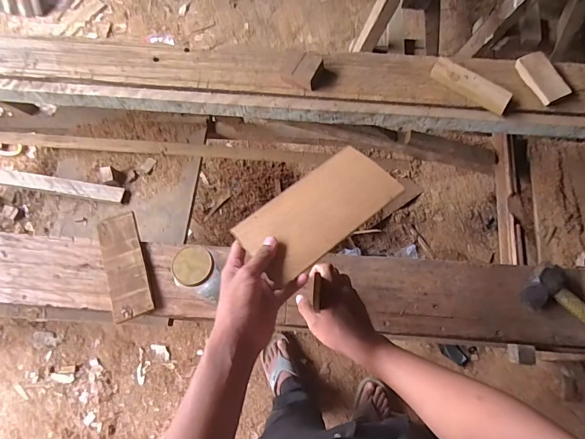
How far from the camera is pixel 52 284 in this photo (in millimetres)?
779

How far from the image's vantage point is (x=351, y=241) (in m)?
1.417

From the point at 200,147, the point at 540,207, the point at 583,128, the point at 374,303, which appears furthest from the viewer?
the point at 200,147

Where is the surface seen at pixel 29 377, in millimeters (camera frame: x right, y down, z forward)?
(-889, 535, 1379)

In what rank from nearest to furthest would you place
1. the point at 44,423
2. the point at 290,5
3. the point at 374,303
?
the point at 374,303 < the point at 44,423 < the point at 290,5

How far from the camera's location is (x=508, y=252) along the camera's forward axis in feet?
3.152

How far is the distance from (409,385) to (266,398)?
966 millimetres

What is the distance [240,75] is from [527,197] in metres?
0.800

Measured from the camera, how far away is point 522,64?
81.8cm

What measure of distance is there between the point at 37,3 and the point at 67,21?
13.0 centimetres

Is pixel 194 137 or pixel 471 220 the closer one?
pixel 194 137

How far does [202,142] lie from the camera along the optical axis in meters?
1.159

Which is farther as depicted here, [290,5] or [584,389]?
[290,5]

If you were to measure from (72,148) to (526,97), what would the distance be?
1.185 m

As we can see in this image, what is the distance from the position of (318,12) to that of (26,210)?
1.424 m

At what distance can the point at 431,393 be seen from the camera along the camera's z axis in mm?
442

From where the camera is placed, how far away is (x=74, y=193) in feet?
3.622

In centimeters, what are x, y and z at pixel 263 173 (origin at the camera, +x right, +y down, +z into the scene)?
(-11.2, -17.9, 155.0)

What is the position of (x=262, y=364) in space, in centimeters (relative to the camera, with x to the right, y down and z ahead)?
(-9.7, 48.5, 132.4)

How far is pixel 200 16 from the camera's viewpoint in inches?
68.28

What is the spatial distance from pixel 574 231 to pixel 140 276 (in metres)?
1.023

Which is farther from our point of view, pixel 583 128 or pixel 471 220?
pixel 471 220

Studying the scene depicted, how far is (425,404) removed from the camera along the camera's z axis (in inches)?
17.55
